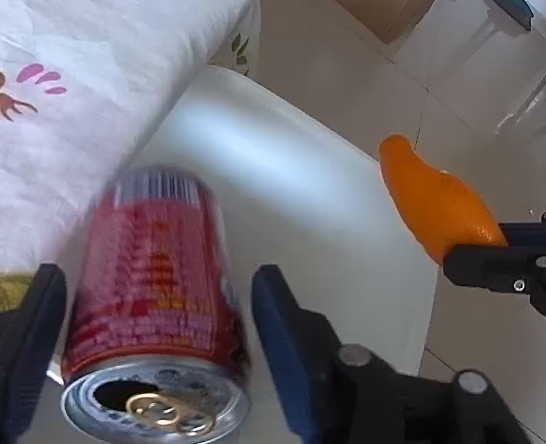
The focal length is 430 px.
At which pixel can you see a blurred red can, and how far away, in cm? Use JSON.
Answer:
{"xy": [157, 286], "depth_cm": 8.7}

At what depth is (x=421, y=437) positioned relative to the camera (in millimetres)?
85

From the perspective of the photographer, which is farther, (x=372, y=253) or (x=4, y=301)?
(x=372, y=253)

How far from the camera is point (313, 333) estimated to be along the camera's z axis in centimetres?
9.6

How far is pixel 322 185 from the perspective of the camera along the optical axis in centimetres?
32.3

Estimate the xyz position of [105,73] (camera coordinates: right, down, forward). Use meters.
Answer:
(-0.074, -0.067, 0.173)

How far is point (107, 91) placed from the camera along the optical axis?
16.9 centimetres

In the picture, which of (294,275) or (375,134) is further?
(375,134)

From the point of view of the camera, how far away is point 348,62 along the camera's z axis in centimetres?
83.6

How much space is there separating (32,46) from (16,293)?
118mm

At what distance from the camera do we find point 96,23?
18.6 cm

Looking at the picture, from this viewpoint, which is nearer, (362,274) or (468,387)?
(468,387)

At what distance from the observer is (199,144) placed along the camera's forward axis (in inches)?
13.01

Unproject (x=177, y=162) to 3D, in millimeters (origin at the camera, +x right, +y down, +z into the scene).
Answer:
(-80, -50, 350)

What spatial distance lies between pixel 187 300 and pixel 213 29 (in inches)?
7.30

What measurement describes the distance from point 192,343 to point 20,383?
0.037 meters

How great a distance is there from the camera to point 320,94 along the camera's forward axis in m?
0.742

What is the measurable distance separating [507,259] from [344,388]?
109 millimetres

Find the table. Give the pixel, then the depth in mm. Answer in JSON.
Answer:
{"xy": [39, 23], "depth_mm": 171}
